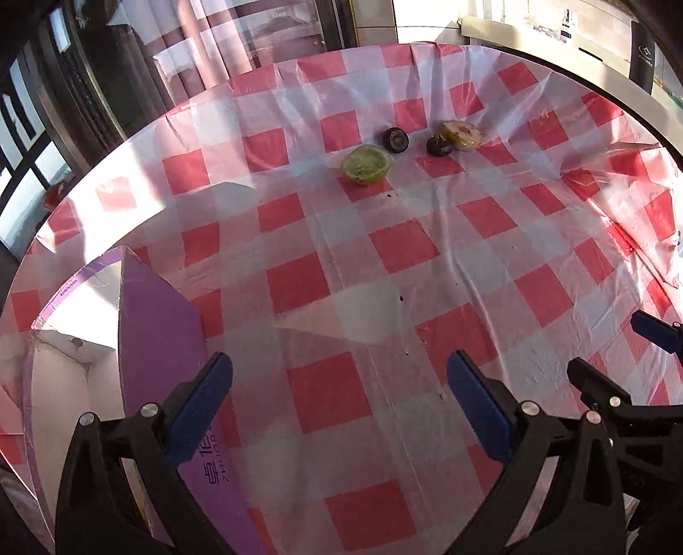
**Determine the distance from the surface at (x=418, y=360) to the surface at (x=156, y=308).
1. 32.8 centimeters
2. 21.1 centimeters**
2. 21.1 centimeters

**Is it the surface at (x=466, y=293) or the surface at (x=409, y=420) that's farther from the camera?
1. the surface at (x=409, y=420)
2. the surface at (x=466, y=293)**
2. the surface at (x=466, y=293)

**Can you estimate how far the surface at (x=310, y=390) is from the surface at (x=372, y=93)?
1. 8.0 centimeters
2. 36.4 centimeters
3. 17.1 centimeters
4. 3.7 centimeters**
2. 36.4 centimeters

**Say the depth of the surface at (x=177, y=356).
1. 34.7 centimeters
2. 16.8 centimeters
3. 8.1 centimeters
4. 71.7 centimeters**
2. 16.8 centimeters

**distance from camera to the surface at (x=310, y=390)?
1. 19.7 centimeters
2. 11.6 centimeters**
1. 19.7 centimeters

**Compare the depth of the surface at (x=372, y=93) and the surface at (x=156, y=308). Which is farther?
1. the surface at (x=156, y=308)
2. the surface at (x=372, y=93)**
2. the surface at (x=372, y=93)

